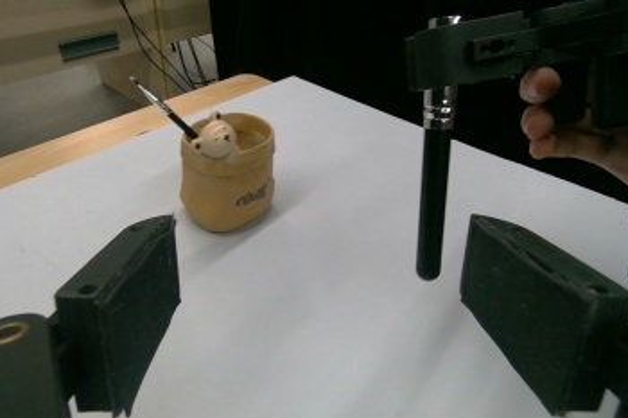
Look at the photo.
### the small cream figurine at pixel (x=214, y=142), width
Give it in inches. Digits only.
1.2

